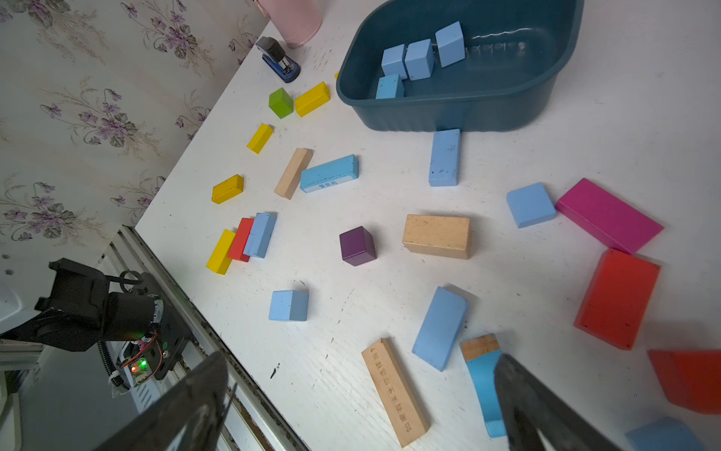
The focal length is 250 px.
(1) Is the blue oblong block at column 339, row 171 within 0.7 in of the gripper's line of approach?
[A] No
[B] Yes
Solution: [A]
